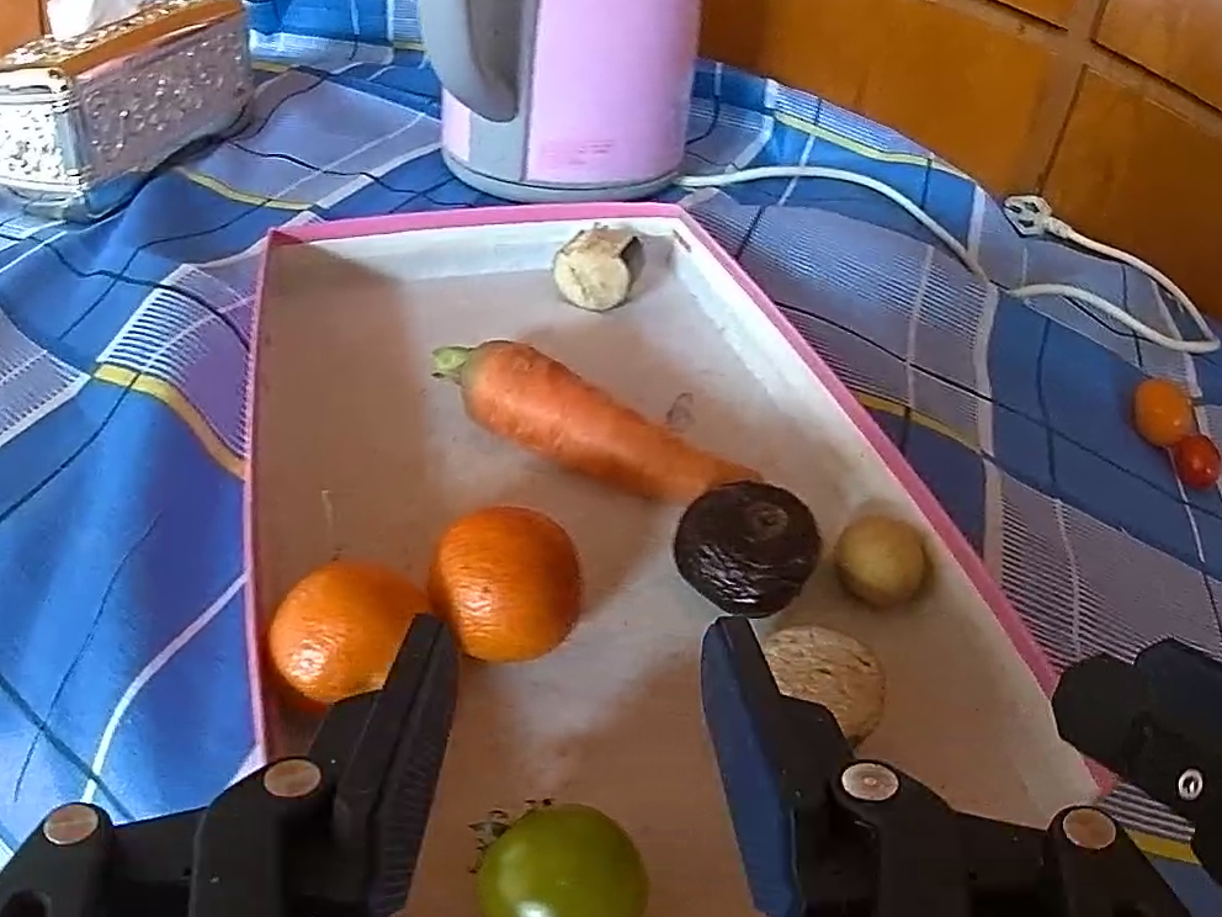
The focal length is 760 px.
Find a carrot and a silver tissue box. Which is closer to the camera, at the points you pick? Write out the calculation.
Carrot: at (584, 428), depth ≈ 22.9 cm
Silver tissue box: at (116, 114), depth ≈ 34.0 cm
Compare the depths: 22.9 < 34.0
Answer: carrot
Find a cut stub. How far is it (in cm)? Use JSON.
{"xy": [830, 674], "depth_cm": 16.5}
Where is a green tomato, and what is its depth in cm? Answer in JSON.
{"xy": [562, 880], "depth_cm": 12.2}
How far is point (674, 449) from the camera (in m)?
0.229
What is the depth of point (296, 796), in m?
0.072
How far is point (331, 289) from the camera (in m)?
0.300
